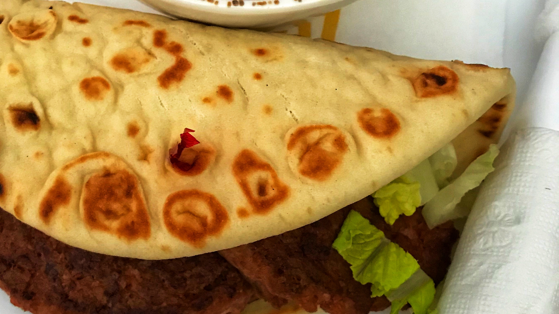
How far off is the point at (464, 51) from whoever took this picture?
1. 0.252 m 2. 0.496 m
1
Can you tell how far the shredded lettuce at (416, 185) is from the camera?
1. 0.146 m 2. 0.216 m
2
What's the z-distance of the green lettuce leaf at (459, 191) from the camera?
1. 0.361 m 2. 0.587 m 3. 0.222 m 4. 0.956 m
3
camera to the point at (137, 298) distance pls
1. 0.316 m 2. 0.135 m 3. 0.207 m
3
